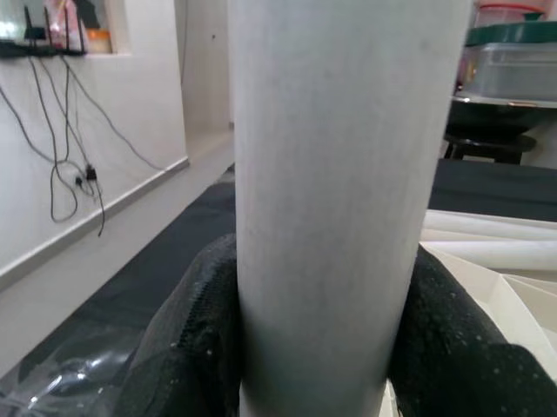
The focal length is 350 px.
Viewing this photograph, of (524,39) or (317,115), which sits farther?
(524,39)

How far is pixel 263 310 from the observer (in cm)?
6.3

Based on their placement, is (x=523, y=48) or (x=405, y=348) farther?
(x=523, y=48)

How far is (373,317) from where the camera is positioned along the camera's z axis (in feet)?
0.200

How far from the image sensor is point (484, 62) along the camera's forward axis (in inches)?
34.62

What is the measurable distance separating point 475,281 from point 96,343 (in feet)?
0.934

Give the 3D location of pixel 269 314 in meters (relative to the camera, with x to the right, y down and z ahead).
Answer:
(-0.002, 0.019, 0.062)

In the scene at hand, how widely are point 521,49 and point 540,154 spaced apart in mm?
264

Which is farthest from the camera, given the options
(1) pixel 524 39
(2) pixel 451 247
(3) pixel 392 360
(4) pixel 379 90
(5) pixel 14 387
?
(1) pixel 524 39

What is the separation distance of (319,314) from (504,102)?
3.307 ft

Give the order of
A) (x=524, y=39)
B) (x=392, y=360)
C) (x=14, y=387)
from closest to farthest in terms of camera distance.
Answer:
(x=392, y=360) → (x=14, y=387) → (x=524, y=39)

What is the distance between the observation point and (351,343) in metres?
0.062

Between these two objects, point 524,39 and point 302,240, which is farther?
point 524,39

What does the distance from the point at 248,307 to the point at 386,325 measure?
0.025 meters

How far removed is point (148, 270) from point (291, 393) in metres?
0.284

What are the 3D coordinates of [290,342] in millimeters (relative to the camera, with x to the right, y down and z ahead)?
(1, 24, 62)

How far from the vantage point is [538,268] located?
291mm

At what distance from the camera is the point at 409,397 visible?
6.6 cm

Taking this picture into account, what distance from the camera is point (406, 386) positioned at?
6.7 centimetres

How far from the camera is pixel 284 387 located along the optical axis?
6.6 centimetres

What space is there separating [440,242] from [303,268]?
293mm

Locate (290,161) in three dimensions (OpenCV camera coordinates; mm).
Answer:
(1, -7, 54)

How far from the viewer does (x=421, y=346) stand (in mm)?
63
